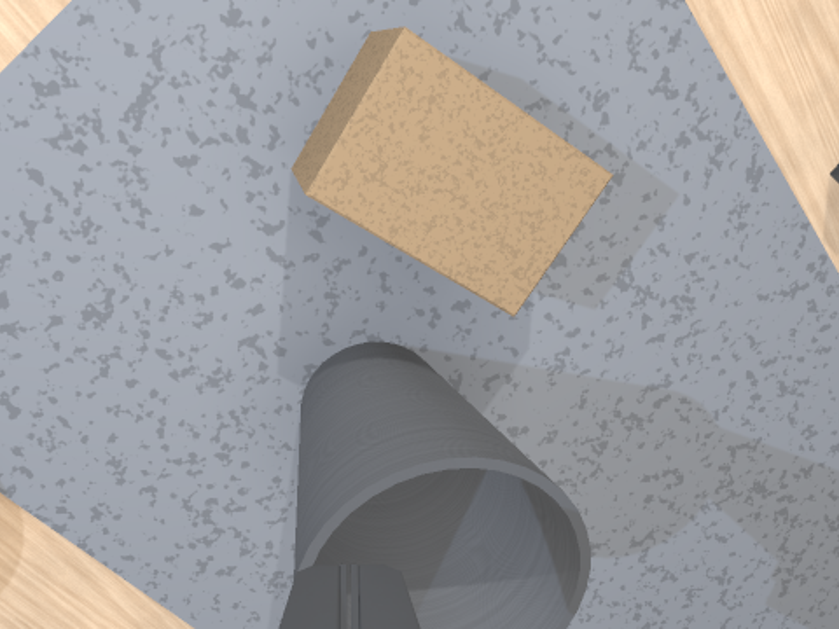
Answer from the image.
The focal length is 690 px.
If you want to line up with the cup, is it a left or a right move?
Right.
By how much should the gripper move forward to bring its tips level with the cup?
8.4 cm.
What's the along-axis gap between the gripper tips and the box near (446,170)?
10.1 cm.
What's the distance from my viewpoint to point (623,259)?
26.7 cm.
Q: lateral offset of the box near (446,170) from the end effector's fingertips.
Right: 2.8 cm.
